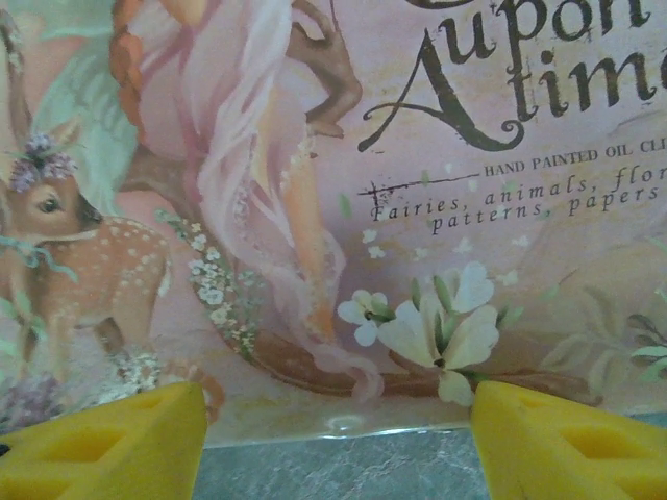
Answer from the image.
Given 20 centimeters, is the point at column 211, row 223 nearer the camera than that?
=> yep
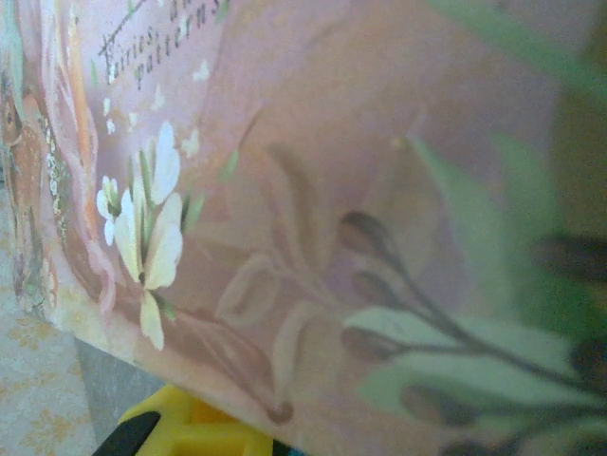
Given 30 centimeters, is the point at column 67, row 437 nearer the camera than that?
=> nope
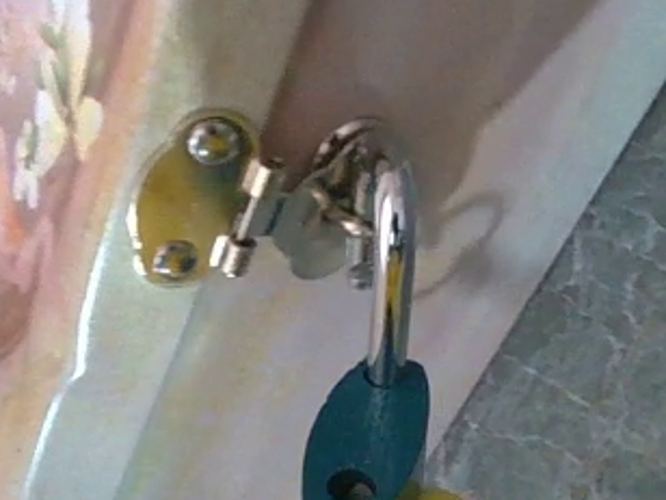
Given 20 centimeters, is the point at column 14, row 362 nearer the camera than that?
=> yep
